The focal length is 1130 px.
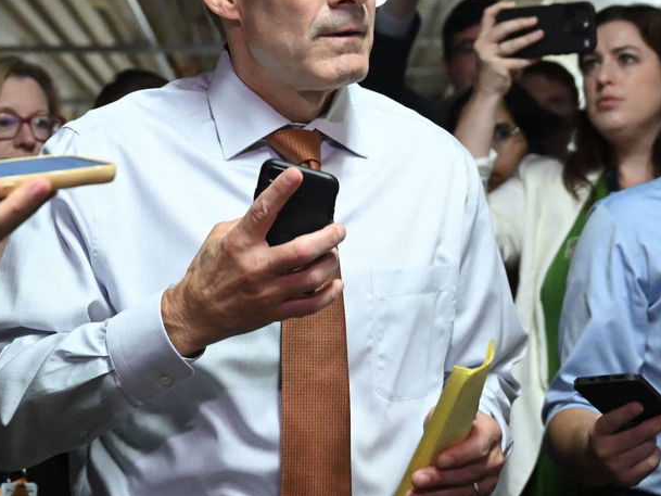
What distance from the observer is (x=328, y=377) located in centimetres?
154

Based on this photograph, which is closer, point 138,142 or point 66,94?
point 138,142

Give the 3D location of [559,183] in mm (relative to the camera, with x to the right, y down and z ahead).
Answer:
(586, -164, 2900)

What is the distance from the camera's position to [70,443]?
148cm

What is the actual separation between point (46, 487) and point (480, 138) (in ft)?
4.32

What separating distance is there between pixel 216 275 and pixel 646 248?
1.13 meters

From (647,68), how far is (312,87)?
146 centimetres

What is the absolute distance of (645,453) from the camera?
6.20 feet

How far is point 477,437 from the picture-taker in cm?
159

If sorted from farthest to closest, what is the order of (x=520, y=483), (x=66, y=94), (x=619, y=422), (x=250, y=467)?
(x=66, y=94) → (x=520, y=483) → (x=619, y=422) → (x=250, y=467)

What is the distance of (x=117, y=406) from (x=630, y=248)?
3.70 feet

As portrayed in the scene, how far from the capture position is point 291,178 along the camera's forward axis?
1.21 metres

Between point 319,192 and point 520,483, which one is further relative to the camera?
point 520,483

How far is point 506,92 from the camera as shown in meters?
3.17

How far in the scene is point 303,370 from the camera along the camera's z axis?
60.4 inches

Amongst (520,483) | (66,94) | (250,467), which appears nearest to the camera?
(250,467)

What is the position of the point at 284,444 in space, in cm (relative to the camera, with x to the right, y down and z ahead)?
(-6, 26, 150)

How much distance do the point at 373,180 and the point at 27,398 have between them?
600 millimetres

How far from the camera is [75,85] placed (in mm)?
10717

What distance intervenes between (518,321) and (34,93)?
4.69 ft

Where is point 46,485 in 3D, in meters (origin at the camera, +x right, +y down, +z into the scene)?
(-0.58, 0.48, 2.29)

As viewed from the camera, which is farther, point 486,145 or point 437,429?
point 486,145

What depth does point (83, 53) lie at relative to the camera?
30.3 ft
